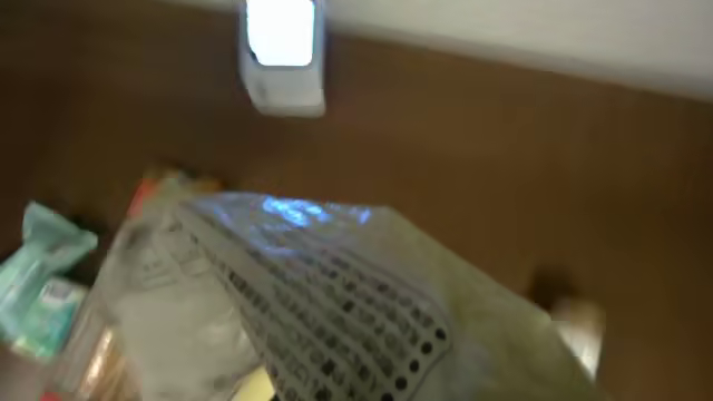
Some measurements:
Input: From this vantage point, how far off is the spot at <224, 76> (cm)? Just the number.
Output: 47.5
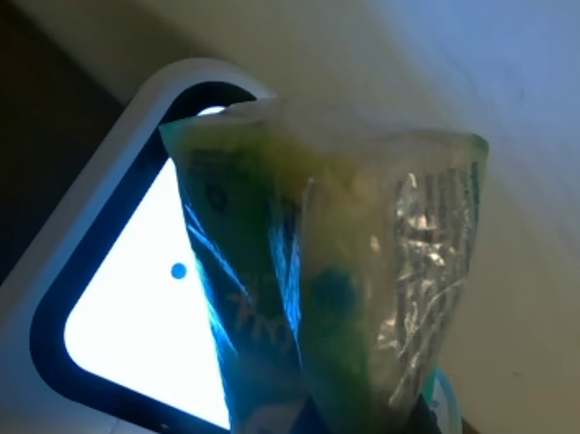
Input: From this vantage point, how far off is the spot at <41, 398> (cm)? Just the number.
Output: 11.8
